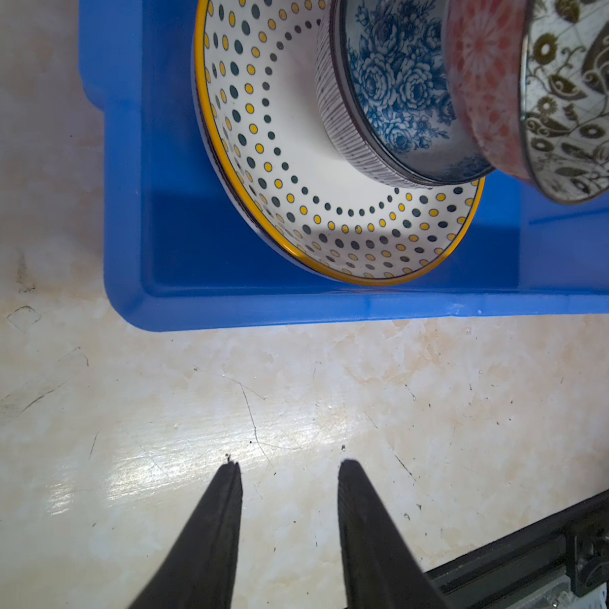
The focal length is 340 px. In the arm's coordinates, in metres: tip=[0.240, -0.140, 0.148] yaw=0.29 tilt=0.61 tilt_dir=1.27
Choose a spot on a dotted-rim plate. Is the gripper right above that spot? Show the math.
Dotted-rim plate: at (320, 211)
Where the gripper would land: (203, 380)
Offset right in the picture ≈ 0.066 m
Offset up in the picture ≈ 0.101 m
Picture right, in the arm's axes = (cos(yaw), sin(yaw)) = (cos(0.29), sin(0.29)) = (0.958, 0.286)
Picture up, in the arm's axes = (-sin(yaw), cos(yaw)) = (-0.286, 0.958)
Move = offset right × picture right + offset up × picture up = 0.066 × (0.958, 0.286) + 0.101 × (-0.286, 0.958) = (0.034, 0.116) m
Goal = tip + move = (0.240, -0.140) + (0.034, 0.116) = (0.274, -0.024) m
Distance to move = √(0.034² + 0.116²) = 0.121 m
Lined up (within 0.02 m)? 0.121 ≥ 0.02, so no
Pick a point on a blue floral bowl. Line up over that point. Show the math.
Blue floral bowl: at (401, 89)
Where the gripper would land: (203, 380)
Offset right in the picture ≈ 0.061 m
Offset up in the picture ≈ 0.129 m
Picture right, in the arm's axes = (cos(yaw), sin(yaw)) = (cos(0.29), sin(0.29)) = (0.958, 0.286)
Picture up, in the arm's axes = (-sin(yaw), cos(yaw)) = (-0.286, 0.958)
Move = offset right × picture right + offset up × picture up = 0.061 × (0.958, 0.286) + 0.129 × (-0.286, 0.958) = (0.022, 0.141) m
Goal = tip + move = (0.240, -0.140) + (0.022, 0.141) = (0.262, 0.001) m
Distance to move = √(0.022² + 0.141²) = 0.143 m
Lined up to begin with (within 0.02 m)? 0.143 ≥ 0.02, so no
